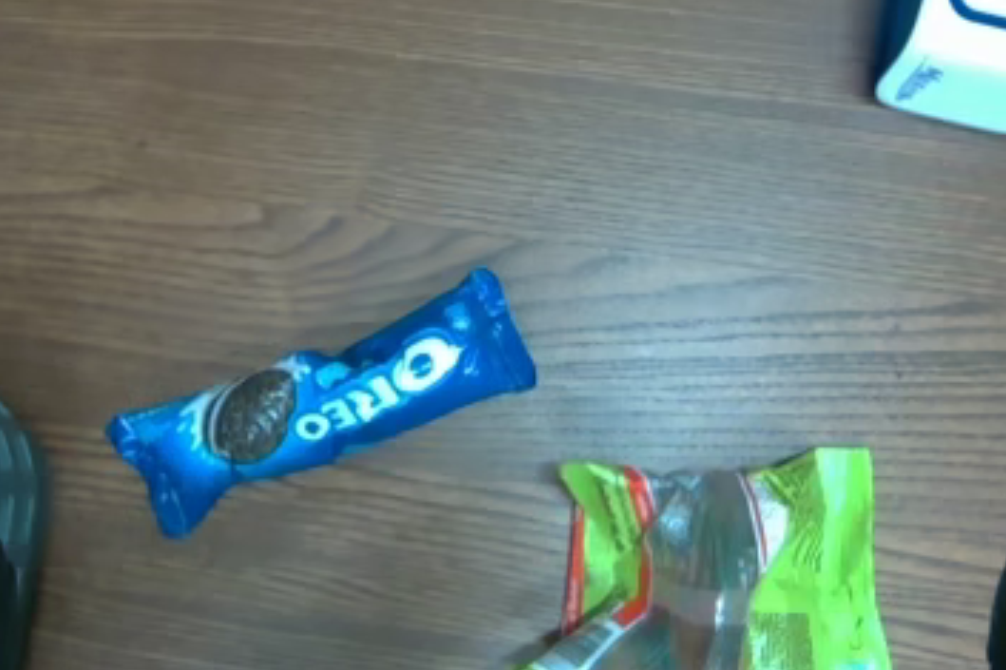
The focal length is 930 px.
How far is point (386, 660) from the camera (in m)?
0.433
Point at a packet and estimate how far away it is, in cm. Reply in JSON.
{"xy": [725, 640], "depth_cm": 38.6}
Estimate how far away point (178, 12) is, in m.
0.492
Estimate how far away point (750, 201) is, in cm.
47.5
